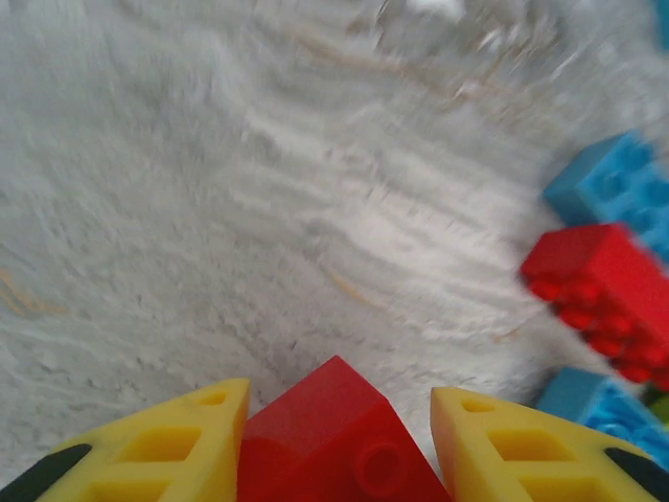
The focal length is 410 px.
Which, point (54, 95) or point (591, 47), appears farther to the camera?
point (591, 47)

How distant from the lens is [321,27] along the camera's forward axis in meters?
0.14

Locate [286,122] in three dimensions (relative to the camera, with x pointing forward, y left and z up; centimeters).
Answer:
(13.3, 1.7, 4.2)

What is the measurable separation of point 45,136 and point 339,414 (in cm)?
11.3

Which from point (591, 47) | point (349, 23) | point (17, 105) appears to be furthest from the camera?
point (591, 47)

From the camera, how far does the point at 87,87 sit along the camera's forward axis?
120 millimetres

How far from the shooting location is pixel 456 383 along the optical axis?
0.462 ft

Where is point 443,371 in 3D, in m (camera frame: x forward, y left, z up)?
(0.140, -0.036, -0.041)

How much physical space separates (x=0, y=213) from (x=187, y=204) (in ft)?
0.16

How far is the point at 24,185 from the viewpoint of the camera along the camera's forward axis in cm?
11.4

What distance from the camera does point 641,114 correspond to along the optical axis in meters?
0.17

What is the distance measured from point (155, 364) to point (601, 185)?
154 millimetres

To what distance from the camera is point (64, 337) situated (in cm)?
11.4

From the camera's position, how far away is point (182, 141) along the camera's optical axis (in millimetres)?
125

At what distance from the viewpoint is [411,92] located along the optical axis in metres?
0.14

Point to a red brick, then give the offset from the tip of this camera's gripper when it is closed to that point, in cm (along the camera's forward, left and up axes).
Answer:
[333,449], offset (-2.5, 0.2, 0.2)

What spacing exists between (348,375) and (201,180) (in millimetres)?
74

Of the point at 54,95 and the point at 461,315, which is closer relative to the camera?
the point at 54,95
